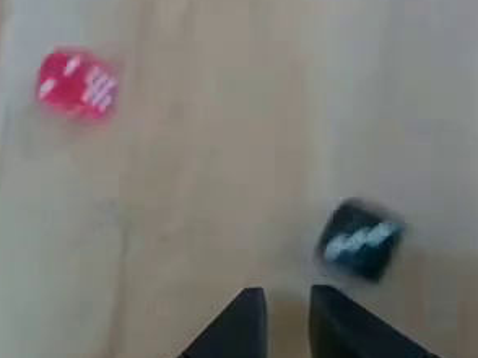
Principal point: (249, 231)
Roughly where is the tiny red die relative to the camera, in centimetres? Use x right, y up, z backward for the axes and give x, y, z.
(-4.1, 3.3, -13.0)
